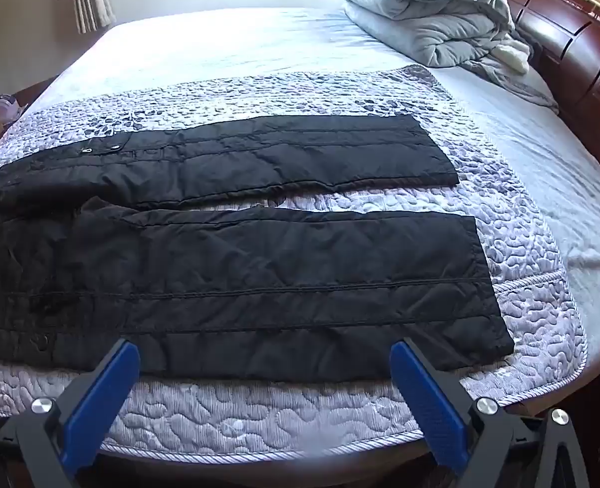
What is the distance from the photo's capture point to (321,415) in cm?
25.2

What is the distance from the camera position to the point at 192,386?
0.256 metres

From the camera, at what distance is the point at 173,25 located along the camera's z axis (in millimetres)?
951

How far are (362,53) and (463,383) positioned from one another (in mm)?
889

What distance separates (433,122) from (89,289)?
0.653 metres

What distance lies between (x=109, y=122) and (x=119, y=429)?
1.887 ft

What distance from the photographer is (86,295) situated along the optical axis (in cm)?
27.7

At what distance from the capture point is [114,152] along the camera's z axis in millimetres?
424

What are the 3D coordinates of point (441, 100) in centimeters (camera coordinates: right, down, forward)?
(34.3, -33.9, 61.5)

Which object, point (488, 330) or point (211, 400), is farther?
point (488, 330)

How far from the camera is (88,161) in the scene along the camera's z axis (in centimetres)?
40.2

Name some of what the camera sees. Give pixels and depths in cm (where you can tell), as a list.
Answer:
- headboard (588,60)
- bed (264,434): 23.7 cm
- folded grey duvet (423,5)

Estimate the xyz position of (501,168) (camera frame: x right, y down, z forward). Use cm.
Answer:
(38.6, -14.5, 47.8)

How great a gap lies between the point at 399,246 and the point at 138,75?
2.634ft

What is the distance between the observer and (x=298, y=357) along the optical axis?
0.902ft

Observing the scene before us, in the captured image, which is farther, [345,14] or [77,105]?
[345,14]

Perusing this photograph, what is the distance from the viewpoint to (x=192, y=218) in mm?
356

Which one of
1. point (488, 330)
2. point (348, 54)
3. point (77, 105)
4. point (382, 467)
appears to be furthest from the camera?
point (348, 54)
